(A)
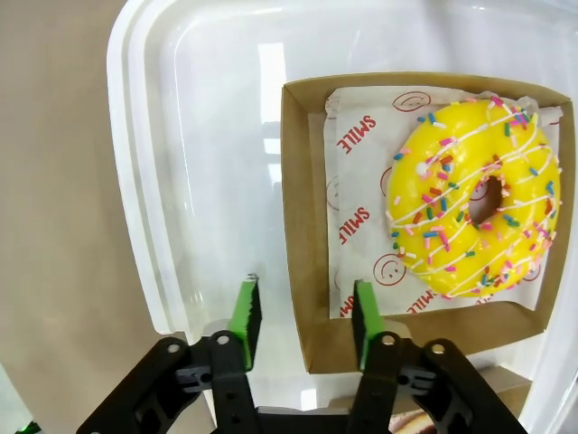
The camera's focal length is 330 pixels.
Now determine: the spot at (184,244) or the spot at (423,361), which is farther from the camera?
spot at (184,244)

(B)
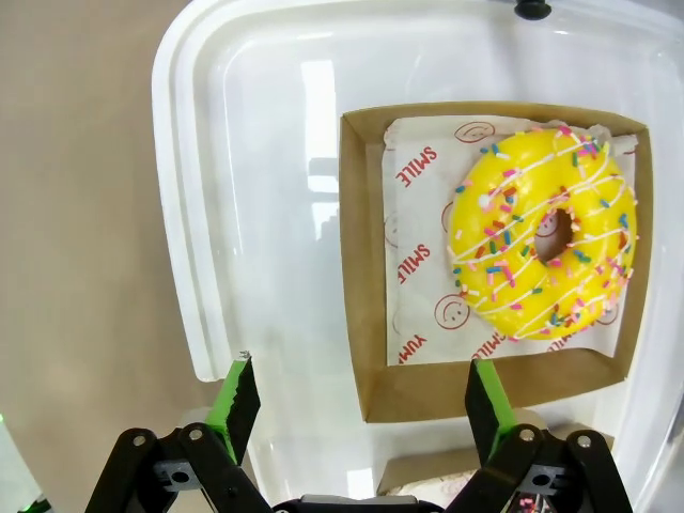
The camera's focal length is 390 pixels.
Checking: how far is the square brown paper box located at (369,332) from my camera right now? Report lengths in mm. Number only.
179

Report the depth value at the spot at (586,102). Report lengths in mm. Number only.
158

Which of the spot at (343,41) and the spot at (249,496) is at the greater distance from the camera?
spot at (343,41)

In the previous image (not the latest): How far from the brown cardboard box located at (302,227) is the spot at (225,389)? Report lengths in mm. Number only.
83

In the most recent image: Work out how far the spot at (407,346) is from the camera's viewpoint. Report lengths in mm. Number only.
193

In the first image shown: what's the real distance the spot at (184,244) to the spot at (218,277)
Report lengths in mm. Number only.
25

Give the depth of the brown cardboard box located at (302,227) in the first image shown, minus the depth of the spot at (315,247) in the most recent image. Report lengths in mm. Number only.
-31

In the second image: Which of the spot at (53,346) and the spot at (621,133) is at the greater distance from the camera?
spot at (53,346)

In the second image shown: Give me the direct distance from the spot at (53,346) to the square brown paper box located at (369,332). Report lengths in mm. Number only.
209

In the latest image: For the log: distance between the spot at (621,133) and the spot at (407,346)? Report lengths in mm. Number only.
150

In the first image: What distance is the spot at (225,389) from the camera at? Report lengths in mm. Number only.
85

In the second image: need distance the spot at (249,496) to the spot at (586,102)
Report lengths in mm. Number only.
214

